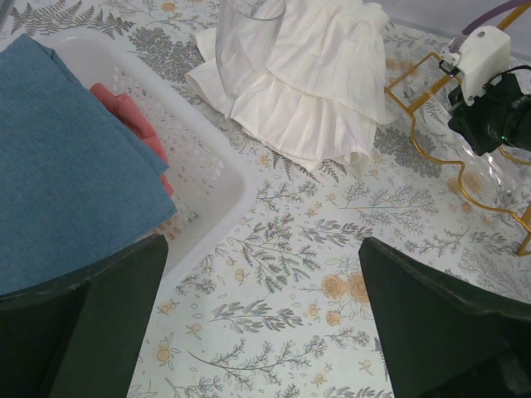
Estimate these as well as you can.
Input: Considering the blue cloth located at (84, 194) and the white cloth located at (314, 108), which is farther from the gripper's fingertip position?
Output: The white cloth.
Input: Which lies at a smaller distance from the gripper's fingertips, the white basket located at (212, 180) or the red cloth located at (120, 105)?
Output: The white basket.
